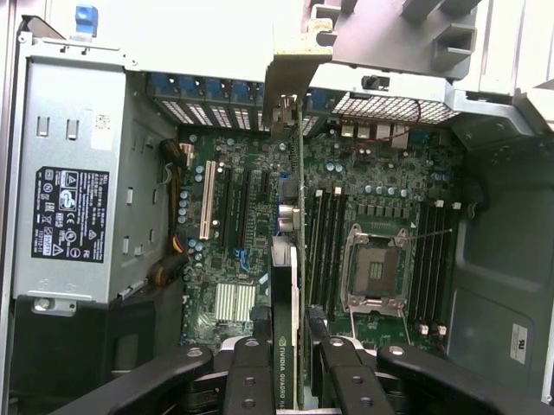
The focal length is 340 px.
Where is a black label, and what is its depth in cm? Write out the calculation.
Location: (70, 194)
Endpoints: (66, 259), (73, 169)
Apparent size = sqrt((73 - 66)^2 + (259 - 169)^2) = 90 px
Real size: about 6.3 cm
Distance = focal length * real size / apparent size = 340 * 6.3 / 90 = 23.8 cm
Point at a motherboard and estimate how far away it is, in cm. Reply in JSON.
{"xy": [387, 188], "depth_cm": 38.7}
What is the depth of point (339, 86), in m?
0.235
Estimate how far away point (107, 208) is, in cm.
23.6
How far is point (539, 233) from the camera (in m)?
0.269
